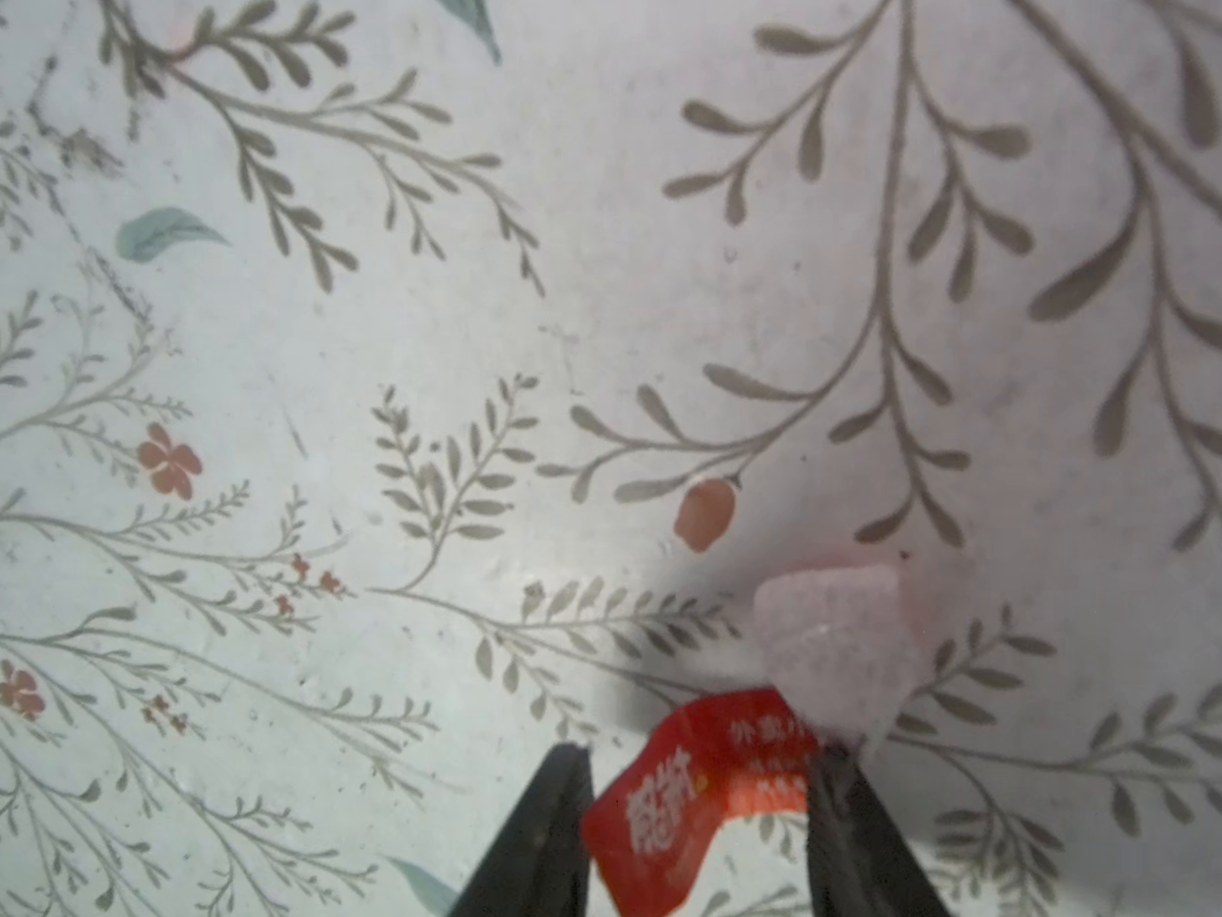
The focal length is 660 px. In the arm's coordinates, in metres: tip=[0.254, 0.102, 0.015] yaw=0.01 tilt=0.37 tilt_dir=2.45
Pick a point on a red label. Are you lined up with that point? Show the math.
Red label: pixel (717, 766)
Where the gripper would land: (709, 771)
Offset right in the image ≈ 0.001 m
Offset up in the image ≈ -0.001 m
Image right, in the arm's axes = (cos(yaw), sin(yaw)) = (cos(0.01), sin(0.01)) = (1.000, 0.010)
Image up, in the arm's axes = (-sin(yaw), cos(yaw)) = (-0.010, 1.000)
Move = offset right · image right + offset up · image up = 0.001 · (1.000, 0.010) + (-0.001) · (-0.010, 1.000) = (0.001, -0.001) m
Target = tip + move = (0.254, 0.102) + (0.001, -0.001) = (0.255, 0.101) m
Distance to move = √(0.001² + (-0.001)²) = 0.001 m
Lined up (within 0.02 m)? 0.001 < 0.02, so yes
